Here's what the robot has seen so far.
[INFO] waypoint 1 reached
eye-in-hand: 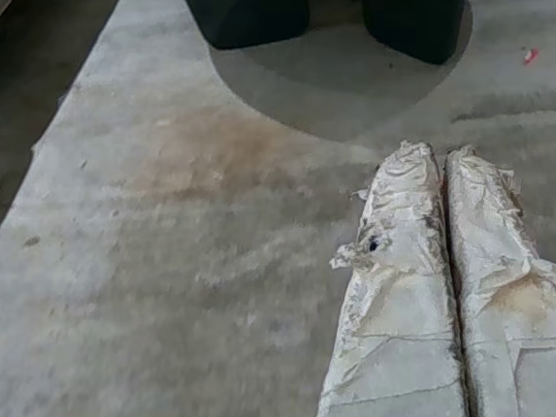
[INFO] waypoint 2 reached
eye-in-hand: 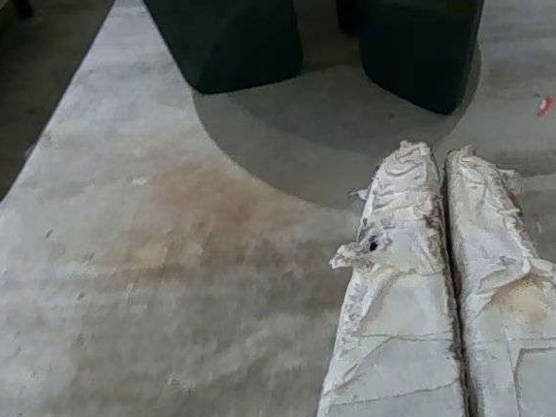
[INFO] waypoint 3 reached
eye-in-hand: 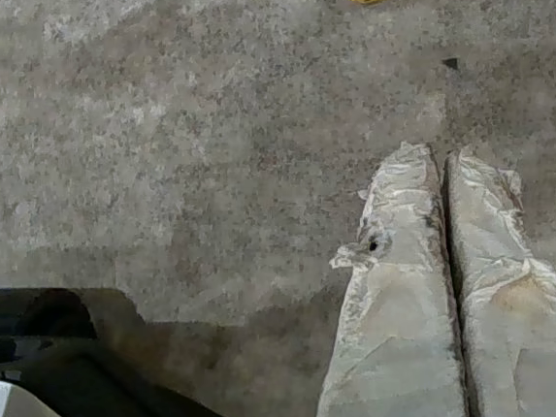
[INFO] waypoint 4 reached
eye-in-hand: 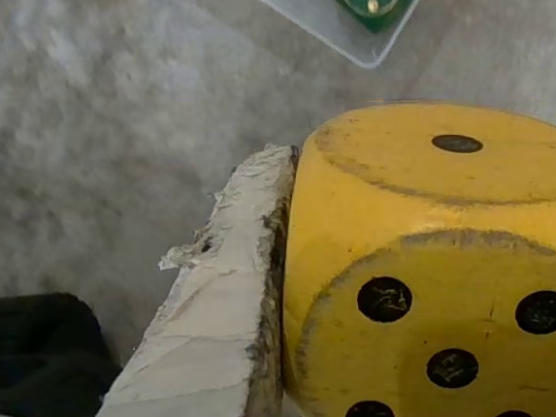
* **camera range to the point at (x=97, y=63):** 1.9 ft
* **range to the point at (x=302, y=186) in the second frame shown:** 3.6 ft
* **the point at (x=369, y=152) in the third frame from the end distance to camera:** 3.7 ft
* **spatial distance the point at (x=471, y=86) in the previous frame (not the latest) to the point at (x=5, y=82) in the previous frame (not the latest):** 1.4 ft
